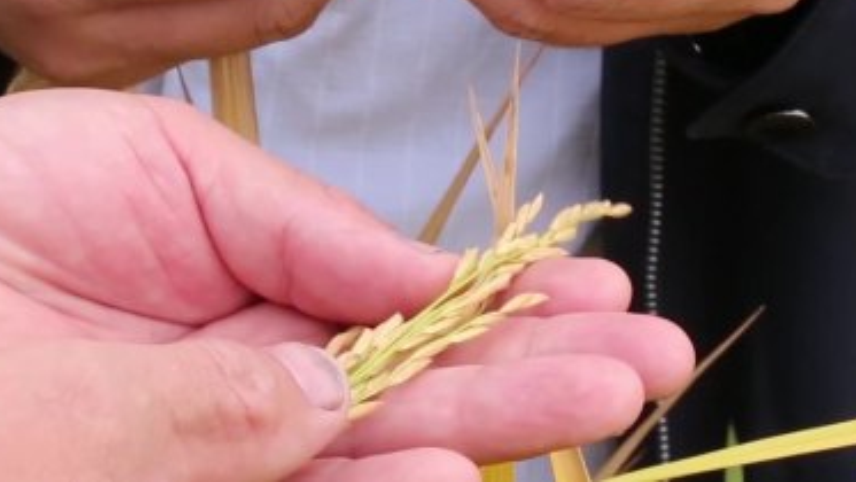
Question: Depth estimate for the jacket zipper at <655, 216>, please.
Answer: 66.2 cm

